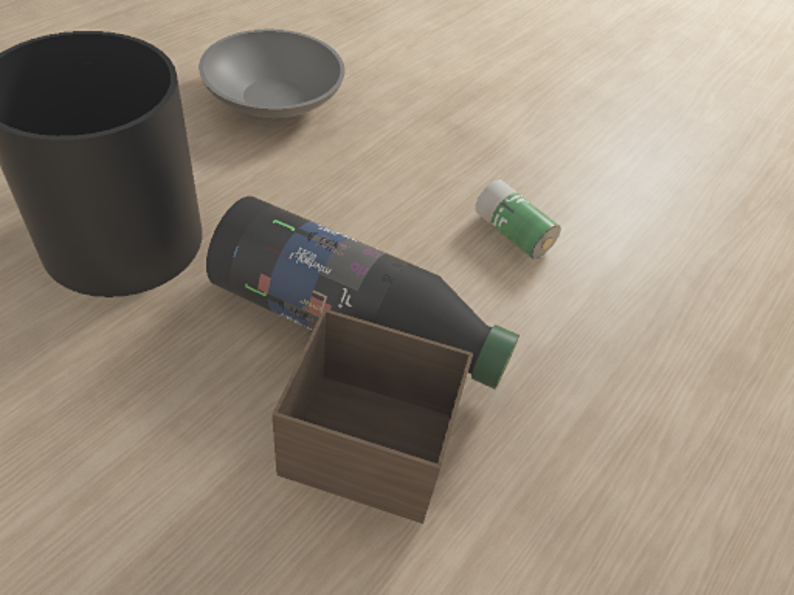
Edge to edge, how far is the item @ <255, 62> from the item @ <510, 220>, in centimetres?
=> 13.0
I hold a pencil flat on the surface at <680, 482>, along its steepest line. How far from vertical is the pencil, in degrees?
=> 90
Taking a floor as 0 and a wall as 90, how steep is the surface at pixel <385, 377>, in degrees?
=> 90
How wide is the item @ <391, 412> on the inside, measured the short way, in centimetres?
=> 5.6
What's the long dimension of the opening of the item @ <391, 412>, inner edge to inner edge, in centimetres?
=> 6.8
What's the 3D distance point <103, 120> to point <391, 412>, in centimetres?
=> 23.4
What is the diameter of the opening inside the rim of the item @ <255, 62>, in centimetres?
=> 9.6
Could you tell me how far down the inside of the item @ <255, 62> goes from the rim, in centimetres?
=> 2.4
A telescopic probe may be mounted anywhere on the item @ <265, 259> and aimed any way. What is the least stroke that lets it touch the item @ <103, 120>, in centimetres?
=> 2.8
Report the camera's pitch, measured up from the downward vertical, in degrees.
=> 41
